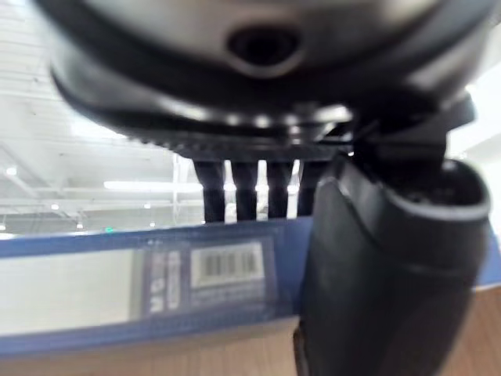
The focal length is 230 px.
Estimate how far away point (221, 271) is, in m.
0.076
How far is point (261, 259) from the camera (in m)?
0.078
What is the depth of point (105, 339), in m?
0.065
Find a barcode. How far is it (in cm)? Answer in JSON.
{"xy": [236, 262], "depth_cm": 7.7}
